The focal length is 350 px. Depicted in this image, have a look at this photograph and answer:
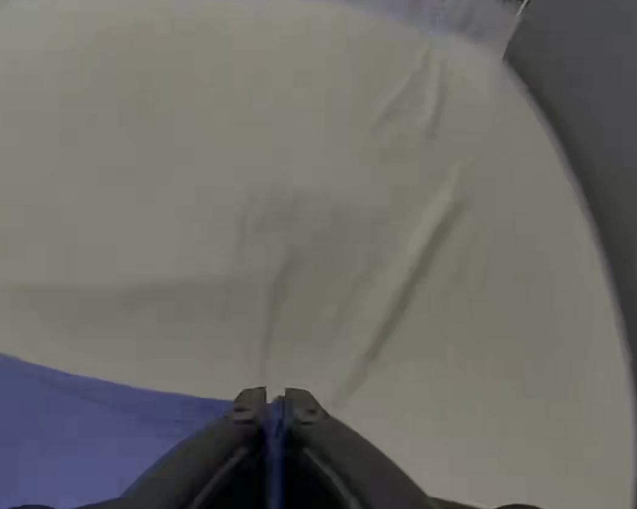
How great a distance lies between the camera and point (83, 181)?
36.9cm

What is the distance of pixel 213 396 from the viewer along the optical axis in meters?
0.297

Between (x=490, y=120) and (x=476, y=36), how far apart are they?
108.21 inches

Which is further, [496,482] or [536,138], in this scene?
[536,138]

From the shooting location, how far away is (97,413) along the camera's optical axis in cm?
25.6

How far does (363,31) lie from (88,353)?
85.8 centimetres

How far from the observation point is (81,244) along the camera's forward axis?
0.330m

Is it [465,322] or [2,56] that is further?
[2,56]

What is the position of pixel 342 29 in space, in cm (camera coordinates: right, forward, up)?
(7.3, 71.7, 53.6)

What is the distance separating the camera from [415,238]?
43.8cm

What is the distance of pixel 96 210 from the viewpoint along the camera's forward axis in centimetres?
35.5

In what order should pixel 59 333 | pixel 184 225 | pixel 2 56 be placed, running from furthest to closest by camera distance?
pixel 2 56 > pixel 184 225 > pixel 59 333

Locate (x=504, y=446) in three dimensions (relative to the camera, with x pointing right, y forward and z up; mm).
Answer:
(220, 327, -219)

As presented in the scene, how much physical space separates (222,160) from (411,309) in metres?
0.302

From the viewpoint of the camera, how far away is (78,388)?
0.859ft

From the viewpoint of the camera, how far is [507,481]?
306 millimetres

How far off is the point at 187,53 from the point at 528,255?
26.96 inches

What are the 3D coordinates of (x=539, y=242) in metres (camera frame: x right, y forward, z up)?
(0.361, 0.495, 0.016)

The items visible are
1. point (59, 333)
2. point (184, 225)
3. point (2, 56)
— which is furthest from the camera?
point (2, 56)

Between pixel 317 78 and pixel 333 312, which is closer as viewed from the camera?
pixel 333 312

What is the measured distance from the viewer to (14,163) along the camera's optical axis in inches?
13.97

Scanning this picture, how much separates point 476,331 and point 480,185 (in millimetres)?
253

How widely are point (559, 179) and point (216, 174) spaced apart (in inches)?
26.17
